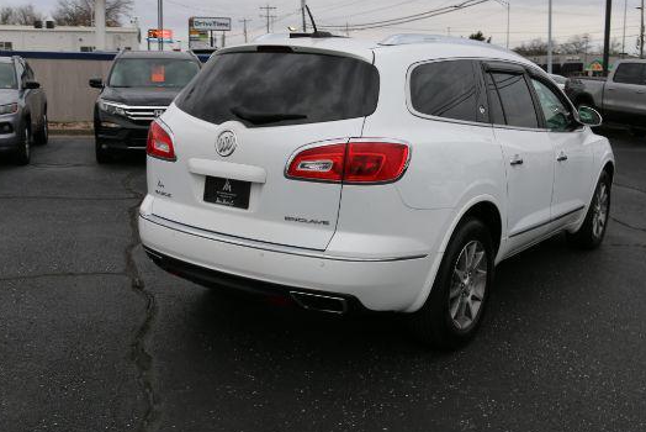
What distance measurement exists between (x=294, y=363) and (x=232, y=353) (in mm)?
374

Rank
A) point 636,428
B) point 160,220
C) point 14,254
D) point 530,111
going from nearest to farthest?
point 636,428 < point 160,220 < point 530,111 < point 14,254

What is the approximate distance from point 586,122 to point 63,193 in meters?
6.24

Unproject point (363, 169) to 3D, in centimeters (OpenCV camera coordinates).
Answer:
(19, -22, 360)

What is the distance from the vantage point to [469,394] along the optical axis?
3.78 meters

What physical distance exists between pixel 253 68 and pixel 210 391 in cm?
173

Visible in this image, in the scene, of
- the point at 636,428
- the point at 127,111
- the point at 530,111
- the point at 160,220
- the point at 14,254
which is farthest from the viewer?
the point at 127,111

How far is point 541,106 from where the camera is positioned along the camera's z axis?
5403 mm

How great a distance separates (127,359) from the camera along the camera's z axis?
4.16 meters

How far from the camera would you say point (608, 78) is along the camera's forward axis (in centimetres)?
1811

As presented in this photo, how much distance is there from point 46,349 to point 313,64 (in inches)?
86.0

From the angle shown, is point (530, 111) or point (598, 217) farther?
point (598, 217)

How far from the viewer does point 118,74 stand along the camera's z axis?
1251 cm

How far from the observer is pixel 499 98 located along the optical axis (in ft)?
15.8

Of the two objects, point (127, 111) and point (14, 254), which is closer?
point (14, 254)

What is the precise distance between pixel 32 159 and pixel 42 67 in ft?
25.4

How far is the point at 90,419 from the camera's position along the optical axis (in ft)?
11.4

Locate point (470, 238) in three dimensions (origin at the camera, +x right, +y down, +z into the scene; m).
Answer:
(0.84, 0.13, 4.22)

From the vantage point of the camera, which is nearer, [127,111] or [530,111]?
[530,111]

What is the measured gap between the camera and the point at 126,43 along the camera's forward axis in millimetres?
78400

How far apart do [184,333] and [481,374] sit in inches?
69.6

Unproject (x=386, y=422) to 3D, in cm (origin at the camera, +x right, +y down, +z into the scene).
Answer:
(30, 96, 348)

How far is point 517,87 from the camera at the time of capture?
5121 millimetres
